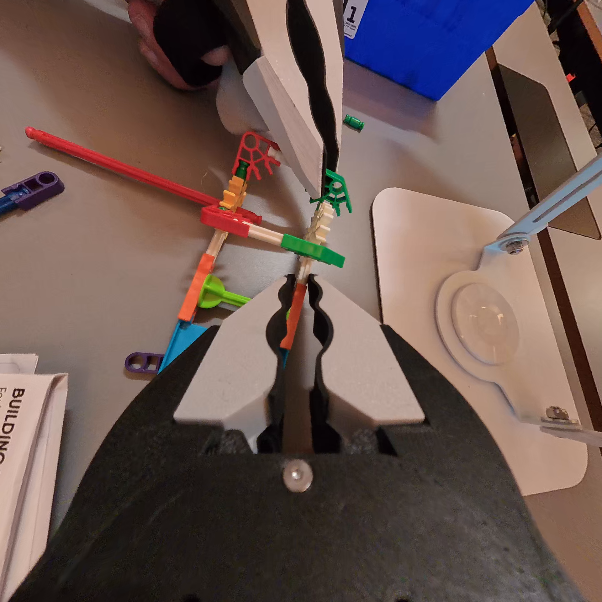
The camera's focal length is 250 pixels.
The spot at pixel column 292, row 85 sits 113 mm from the camera.
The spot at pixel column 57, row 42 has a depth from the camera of 162 mm.
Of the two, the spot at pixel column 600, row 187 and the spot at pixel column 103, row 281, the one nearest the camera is the spot at pixel column 103, row 281.
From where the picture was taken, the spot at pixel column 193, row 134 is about 174 mm away.
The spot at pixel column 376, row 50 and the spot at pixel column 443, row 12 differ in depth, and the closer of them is the spot at pixel column 443, row 12.
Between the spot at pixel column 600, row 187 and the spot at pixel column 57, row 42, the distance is 574 mm.
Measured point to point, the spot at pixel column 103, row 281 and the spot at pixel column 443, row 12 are 321 mm apart.
